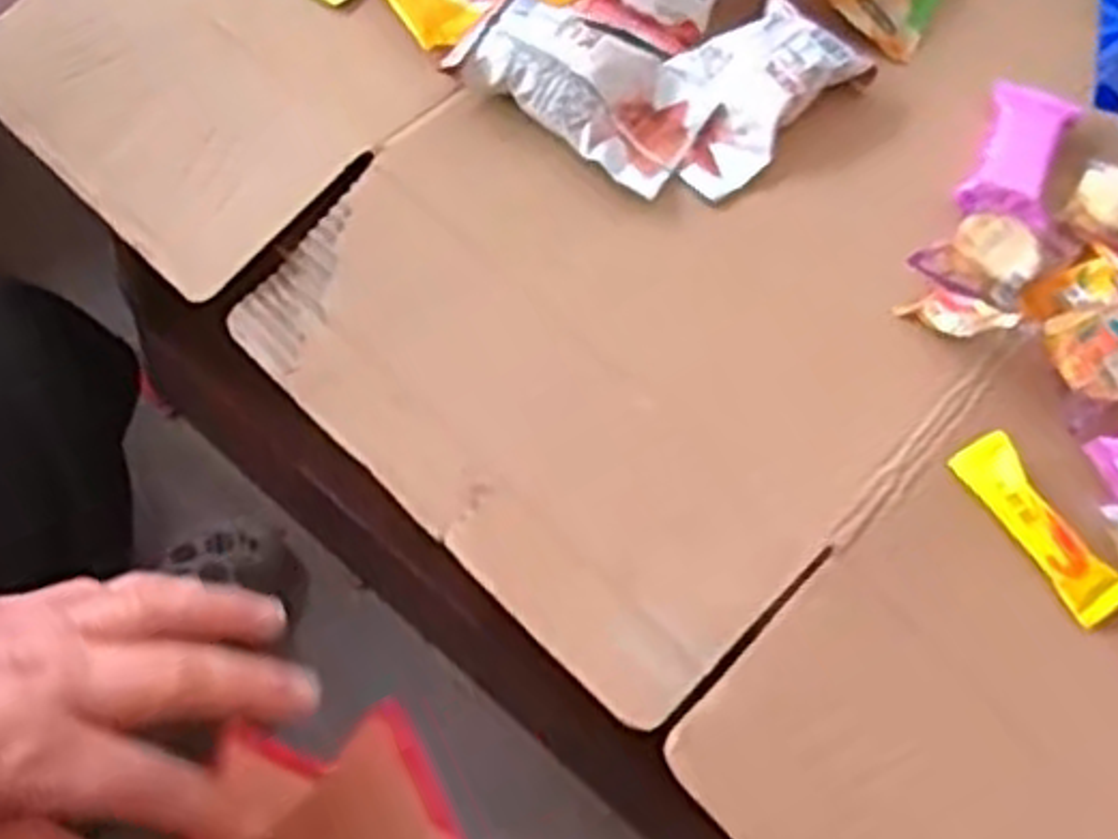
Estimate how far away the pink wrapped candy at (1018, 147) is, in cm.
65.8
